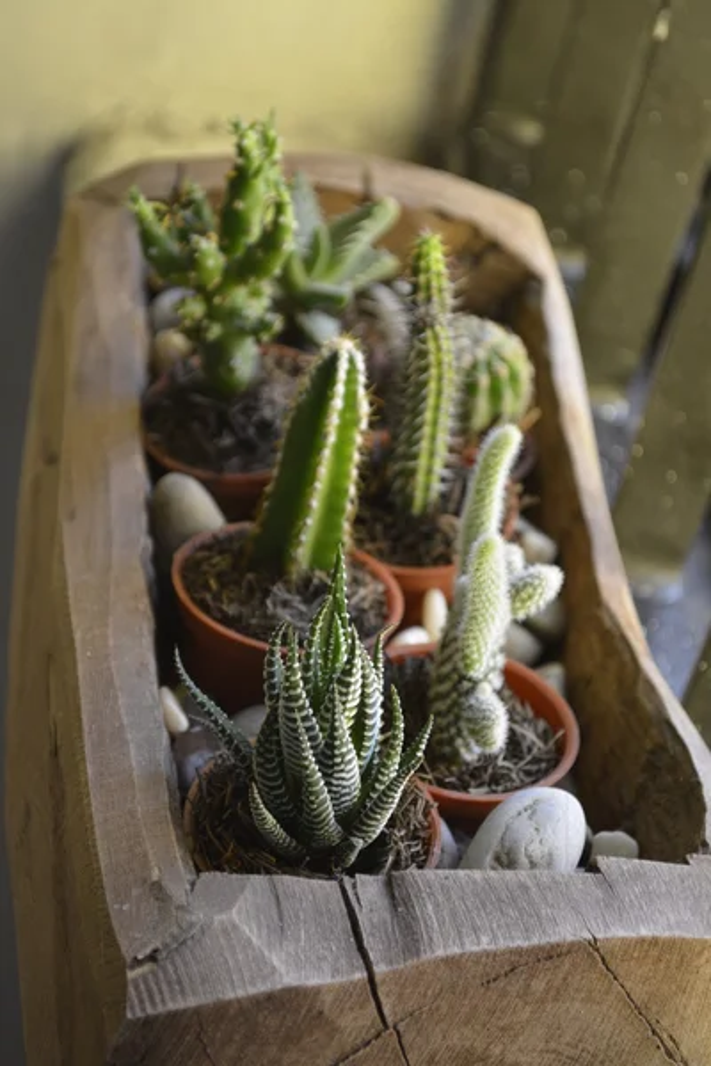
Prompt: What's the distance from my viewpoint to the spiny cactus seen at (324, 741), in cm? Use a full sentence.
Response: In camera coordinates, the spiny cactus seen at (324, 741) has a depth of 48.0cm.

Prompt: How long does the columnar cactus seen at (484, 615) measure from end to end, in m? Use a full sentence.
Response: The length of the columnar cactus seen at (484, 615) is about 0.090m.

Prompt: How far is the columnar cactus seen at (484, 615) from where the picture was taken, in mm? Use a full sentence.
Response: The range from the camera to the columnar cactus seen at (484, 615) is 542mm.

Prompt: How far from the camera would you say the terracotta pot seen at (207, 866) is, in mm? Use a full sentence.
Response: The estimated depth of the terracotta pot seen at (207, 866) from the camera is 497mm.

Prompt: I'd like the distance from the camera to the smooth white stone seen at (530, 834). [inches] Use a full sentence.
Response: In camera coordinates, the smooth white stone seen at (530, 834) has a depth of 20.0in.

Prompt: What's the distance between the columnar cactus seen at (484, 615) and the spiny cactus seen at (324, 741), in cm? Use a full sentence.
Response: A straight line from the columnar cactus seen at (484, 615) to the spiny cactus seen at (324, 741) would be 7.9cm long.

